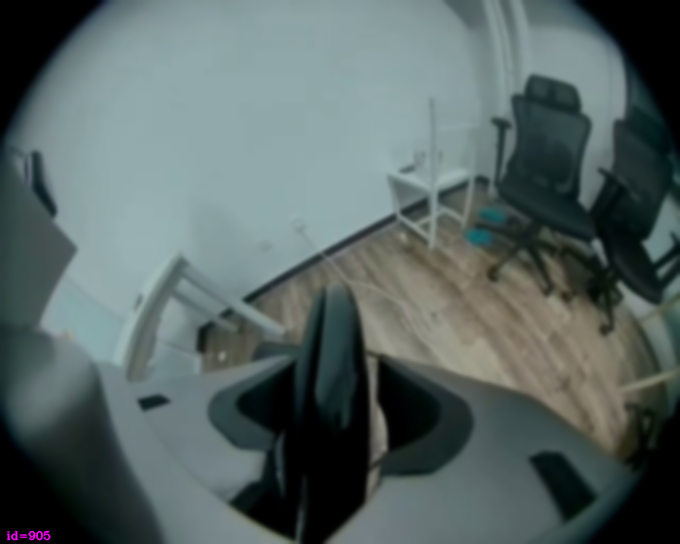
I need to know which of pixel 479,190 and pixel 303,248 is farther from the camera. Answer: Of pixel 479,190 and pixel 303,248, the one farther from the camera is pixel 479,190.
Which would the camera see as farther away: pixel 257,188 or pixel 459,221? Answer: Comparing pixel 257,188 with pixel 459,221, the object at greater depth is pixel 459,221.
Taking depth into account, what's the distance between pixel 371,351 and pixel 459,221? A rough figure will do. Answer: Going straight from pixel 371,351 to pixel 459,221 covers 48 inches.
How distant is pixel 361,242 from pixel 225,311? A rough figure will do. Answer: The vector from pixel 225,311 to pixel 361,242 has a length of 53 inches.
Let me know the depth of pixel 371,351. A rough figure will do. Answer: The distance between the lens and pixel 371,351 is 31 inches.
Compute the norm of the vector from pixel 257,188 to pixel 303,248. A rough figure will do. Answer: Pixel 303,248 lies at a distance from pixel 257,188 of about 19 inches.
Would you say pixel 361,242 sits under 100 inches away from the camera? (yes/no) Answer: yes
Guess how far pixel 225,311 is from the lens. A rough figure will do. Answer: The distance between the lens and pixel 225,311 is 48 inches.
